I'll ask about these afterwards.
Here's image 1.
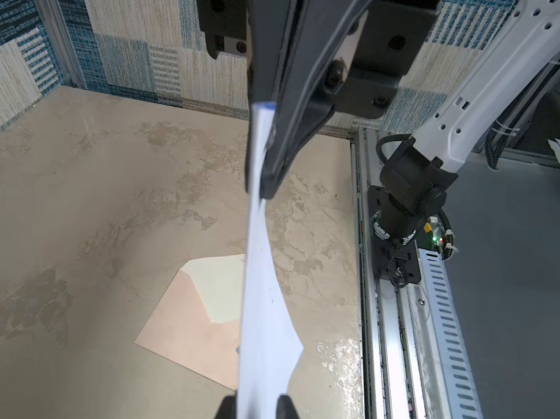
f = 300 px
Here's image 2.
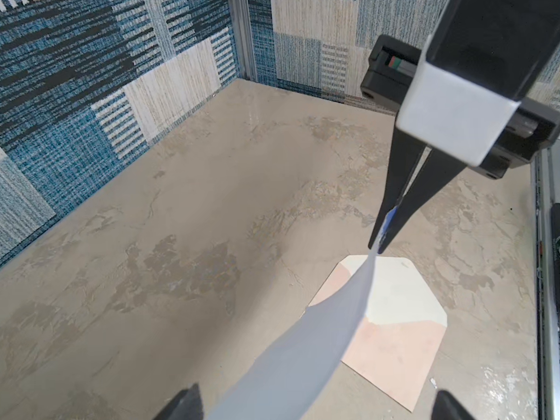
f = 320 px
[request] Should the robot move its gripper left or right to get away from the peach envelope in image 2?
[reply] left
